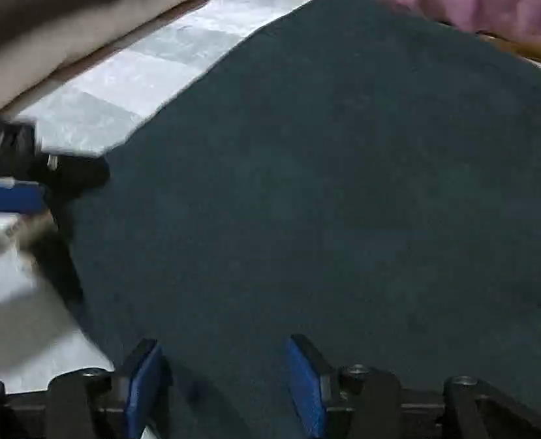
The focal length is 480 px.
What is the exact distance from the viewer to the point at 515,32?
35.0 centimetres

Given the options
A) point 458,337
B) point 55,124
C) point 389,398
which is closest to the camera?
point 389,398

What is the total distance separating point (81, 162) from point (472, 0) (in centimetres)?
33.8

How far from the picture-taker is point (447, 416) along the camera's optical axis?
0.275 feet

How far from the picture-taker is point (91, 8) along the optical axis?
15.52 inches

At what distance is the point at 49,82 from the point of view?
400 millimetres

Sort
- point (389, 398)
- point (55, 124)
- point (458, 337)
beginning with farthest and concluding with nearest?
point (55, 124) → point (458, 337) → point (389, 398)

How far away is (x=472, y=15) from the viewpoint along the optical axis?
0.367 meters

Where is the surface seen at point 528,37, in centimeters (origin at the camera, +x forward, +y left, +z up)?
(34.4, -21.8, 15.2)

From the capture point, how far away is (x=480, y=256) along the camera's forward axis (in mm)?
167

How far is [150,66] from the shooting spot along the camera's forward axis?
38.9 cm

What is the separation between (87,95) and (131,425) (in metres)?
0.339

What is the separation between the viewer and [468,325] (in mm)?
151

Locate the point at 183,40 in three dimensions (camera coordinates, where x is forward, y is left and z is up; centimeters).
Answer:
(41.7, 7.7, 16.4)

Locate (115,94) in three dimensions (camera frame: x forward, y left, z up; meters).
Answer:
(0.364, 0.122, 0.101)

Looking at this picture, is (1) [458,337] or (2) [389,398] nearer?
(2) [389,398]

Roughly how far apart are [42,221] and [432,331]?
0.219 metres

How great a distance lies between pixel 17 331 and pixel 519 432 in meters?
0.218

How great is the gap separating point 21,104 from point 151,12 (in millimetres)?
163

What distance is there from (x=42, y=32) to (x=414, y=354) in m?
0.386

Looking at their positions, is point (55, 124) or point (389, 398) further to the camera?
point (55, 124)

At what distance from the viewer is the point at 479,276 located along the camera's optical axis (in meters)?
0.162
